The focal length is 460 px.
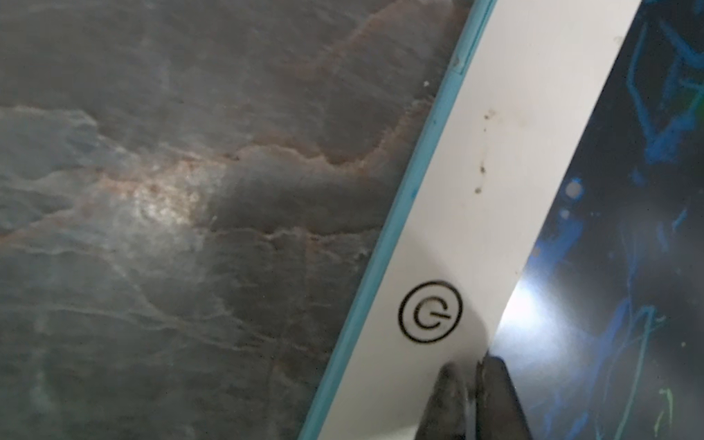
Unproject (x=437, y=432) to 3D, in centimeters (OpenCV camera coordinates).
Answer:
(1.5, 3.2, 8.1)

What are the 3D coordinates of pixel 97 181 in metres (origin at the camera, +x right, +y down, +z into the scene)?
(-0.039, -0.007, 0.087)

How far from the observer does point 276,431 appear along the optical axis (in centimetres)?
10.5

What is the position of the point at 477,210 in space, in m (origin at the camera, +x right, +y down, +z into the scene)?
(0.024, -0.002, 0.087)

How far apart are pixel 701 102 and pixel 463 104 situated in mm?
52

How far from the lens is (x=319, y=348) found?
0.099 meters

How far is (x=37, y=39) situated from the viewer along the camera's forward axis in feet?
0.260

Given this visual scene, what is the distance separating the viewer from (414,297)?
9.2 centimetres

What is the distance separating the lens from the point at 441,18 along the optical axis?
78mm

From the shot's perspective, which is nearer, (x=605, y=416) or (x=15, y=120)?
(x=15, y=120)

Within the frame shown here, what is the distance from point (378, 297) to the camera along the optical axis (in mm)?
92

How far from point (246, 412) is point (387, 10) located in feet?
0.249

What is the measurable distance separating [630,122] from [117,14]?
90mm

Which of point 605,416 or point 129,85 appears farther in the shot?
point 605,416

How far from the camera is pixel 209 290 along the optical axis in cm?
9.4

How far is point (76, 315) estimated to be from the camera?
9.5 cm

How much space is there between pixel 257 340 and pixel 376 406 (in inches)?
1.03

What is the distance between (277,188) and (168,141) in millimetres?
18

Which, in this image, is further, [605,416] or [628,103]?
[605,416]

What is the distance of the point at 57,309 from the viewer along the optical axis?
9.4 cm

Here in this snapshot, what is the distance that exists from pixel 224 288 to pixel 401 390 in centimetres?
3.8
